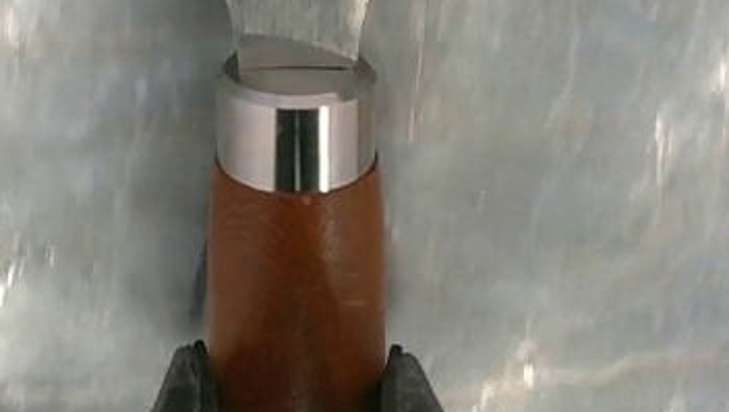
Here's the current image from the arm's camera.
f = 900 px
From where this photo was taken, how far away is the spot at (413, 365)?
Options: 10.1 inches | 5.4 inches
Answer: 5.4 inches
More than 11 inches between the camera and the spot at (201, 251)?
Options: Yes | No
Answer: No
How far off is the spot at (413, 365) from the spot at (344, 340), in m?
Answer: 0.019 meters.
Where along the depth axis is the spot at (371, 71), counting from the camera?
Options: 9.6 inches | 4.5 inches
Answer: 4.5 inches
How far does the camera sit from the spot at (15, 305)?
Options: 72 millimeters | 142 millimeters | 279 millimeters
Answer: 142 millimeters
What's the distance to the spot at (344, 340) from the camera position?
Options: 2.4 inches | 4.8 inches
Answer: 4.8 inches
